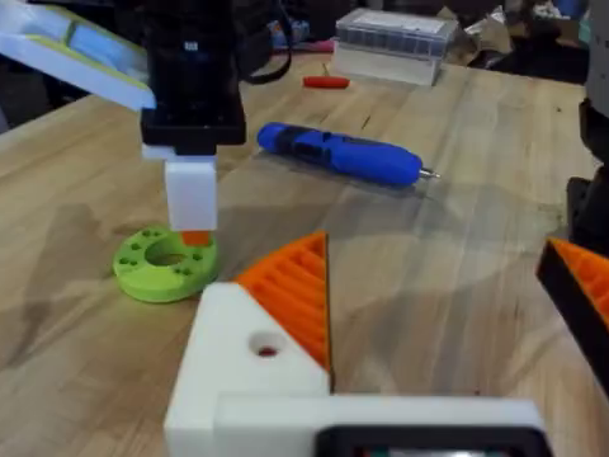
estimated depth of the spot at pixel column 89, row 364 (cm) = 33.8
the spot at pixel column 93, row 245 distance from viewpoint (cm) = 44.5
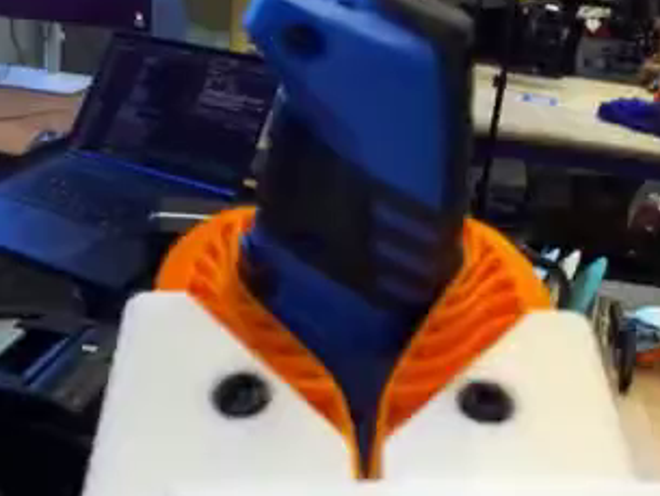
estimated depth of the spot at pixel column 628, row 373 (cm) = 79.9
the spot at pixel column 128, row 170 distance from viewpoint (cm) = 112.5
